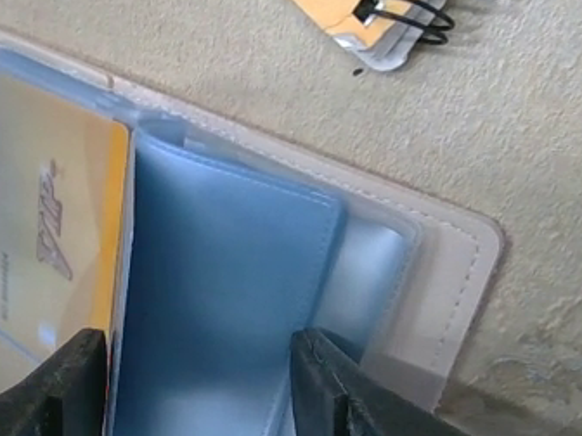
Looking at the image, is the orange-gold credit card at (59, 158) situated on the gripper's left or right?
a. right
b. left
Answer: b
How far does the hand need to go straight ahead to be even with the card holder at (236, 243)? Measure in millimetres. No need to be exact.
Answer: 20 mm
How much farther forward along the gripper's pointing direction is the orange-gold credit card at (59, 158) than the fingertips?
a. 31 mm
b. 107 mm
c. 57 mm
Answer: c
